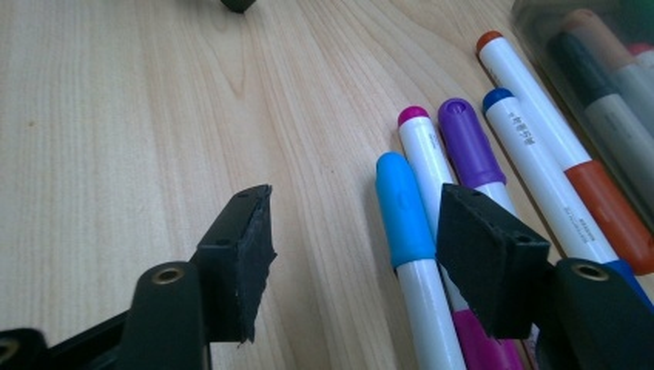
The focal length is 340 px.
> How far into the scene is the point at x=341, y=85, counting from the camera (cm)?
17.3 cm
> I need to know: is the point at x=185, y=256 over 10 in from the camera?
no
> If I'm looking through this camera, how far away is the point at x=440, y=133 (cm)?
16.3 cm
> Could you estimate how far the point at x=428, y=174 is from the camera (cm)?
13.8 cm
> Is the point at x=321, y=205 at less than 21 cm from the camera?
yes
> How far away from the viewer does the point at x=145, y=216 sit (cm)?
13.3 cm
